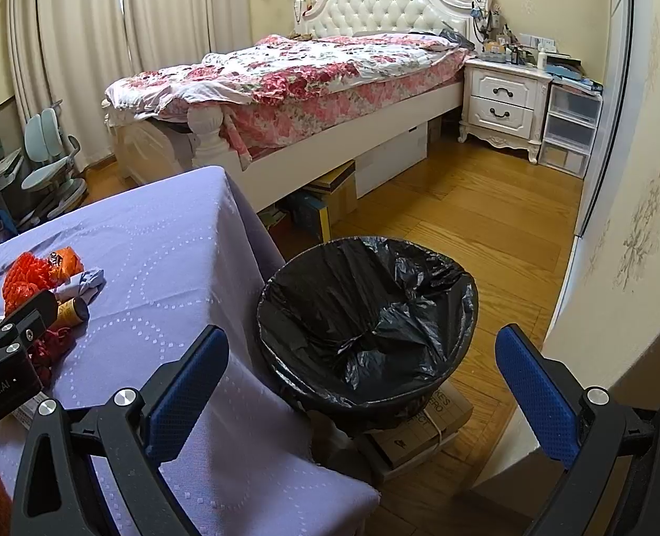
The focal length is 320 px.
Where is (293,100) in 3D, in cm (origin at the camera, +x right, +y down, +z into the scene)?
(-11.6, -49.0, 86.4)

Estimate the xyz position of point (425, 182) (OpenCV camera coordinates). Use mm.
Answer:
(479, -430, 1546)

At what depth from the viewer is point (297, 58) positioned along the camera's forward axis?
43.79 inches

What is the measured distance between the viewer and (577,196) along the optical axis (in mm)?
1333

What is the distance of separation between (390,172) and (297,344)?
1.319 meters

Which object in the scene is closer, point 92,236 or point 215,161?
point 92,236

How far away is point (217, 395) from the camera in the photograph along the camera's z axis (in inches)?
8.06

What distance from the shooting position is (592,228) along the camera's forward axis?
34.19 inches

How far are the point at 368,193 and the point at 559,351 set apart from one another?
118.2 centimetres

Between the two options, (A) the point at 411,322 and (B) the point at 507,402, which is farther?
(B) the point at 507,402

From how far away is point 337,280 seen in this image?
490 mm

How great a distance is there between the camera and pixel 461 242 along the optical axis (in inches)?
46.81

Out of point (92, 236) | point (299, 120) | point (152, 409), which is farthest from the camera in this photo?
point (299, 120)

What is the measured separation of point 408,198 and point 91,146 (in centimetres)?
282.9

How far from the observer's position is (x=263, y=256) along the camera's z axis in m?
0.537

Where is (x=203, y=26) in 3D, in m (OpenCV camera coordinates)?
(-1.346, -2.332, 2.386)

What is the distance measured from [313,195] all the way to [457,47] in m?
1.328

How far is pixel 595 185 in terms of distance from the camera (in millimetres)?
945

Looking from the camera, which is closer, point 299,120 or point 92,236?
point 92,236

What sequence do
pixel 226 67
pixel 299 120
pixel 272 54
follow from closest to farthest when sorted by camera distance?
pixel 299 120 → pixel 226 67 → pixel 272 54

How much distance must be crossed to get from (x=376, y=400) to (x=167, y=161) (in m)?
1.146

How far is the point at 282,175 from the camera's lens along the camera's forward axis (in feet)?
3.351

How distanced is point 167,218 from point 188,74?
3.716ft
